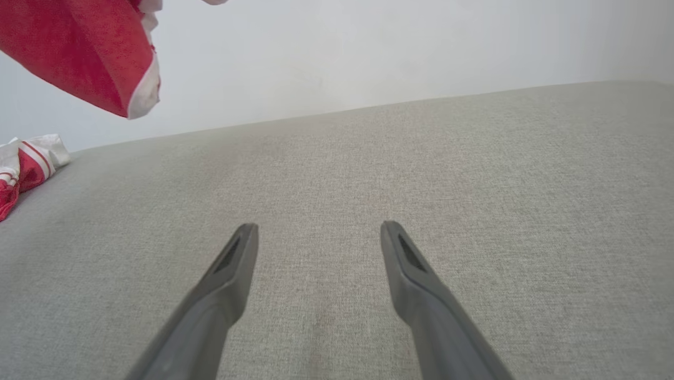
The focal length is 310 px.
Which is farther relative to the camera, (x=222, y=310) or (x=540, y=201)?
(x=540, y=201)

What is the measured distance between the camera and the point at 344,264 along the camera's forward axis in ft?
0.668

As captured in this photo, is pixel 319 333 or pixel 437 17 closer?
pixel 319 333

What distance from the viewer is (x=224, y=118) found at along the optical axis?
0.683 metres

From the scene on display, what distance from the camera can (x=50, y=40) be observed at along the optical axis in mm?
183

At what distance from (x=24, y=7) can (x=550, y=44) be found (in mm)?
673

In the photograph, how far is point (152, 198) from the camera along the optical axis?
311 mm

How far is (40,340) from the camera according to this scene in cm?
19.7

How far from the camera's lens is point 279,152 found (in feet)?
1.149

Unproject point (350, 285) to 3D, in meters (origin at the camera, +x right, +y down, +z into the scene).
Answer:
(0.009, 0.061, 0.190)

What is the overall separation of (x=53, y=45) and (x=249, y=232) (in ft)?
0.642

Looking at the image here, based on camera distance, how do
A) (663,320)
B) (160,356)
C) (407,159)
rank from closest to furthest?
1. (160,356)
2. (663,320)
3. (407,159)

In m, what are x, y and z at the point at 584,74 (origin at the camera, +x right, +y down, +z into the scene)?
(0.438, -0.205, 0.555)

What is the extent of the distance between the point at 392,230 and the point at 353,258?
108 mm

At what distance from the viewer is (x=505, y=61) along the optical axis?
1.846 ft

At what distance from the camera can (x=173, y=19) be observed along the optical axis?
592 millimetres

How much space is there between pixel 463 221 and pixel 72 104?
89.3 centimetres

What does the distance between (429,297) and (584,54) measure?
66.5 centimetres

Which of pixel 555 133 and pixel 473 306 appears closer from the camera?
pixel 473 306

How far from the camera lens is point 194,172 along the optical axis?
1.116ft

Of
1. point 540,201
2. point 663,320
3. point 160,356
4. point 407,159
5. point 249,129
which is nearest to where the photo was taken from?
point 160,356

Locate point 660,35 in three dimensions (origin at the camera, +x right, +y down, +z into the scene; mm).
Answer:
(536, -256, 507)

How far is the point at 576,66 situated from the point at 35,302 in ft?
2.627
